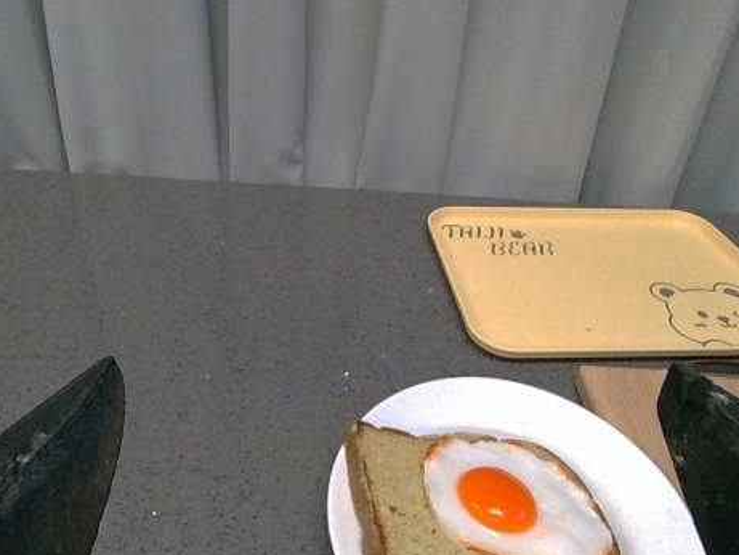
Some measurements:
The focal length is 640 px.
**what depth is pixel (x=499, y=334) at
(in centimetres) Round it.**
53

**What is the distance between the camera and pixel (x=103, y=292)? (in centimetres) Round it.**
53

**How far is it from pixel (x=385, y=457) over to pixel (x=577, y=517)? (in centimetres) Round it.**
10

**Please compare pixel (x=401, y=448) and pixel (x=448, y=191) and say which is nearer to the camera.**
pixel (x=401, y=448)

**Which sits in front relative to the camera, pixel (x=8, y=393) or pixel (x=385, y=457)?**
pixel (x=385, y=457)

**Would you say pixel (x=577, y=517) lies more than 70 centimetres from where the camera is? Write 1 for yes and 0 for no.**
0

